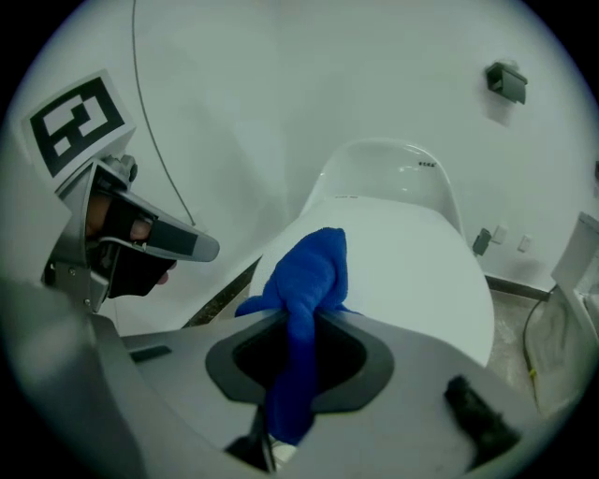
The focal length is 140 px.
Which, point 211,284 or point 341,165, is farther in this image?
point 211,284

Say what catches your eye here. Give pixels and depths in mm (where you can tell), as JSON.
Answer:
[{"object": "blue cloth", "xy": [304, 290], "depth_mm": 102}, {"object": "lid", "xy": [412, 272]}]

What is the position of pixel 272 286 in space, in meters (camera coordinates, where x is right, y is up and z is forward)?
(-0.024, -0.040, 0.113)

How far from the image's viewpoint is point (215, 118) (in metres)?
0.41

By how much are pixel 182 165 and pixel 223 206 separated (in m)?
0.23

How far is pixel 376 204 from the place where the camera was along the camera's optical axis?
1.043ft

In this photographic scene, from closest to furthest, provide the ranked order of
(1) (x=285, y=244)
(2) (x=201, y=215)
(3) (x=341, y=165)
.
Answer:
(1) (x=285, y=244)
(3) (x=341, y=165)
(2) (x=201, y=215)

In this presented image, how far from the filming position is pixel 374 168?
0.36 meters

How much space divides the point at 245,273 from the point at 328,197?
22.81 inches

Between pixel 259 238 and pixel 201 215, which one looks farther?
pixel 259 238

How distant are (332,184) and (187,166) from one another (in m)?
0.51

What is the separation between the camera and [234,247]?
0.65m

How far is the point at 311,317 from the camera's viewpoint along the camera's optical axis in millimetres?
95

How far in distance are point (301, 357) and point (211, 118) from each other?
2.375ft

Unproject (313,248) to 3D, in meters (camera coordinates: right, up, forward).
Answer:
(0.010, -0.008, 0.118)

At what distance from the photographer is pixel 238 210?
0.62m

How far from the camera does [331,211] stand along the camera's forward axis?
0.31 meters

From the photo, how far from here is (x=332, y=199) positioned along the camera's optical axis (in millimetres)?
364
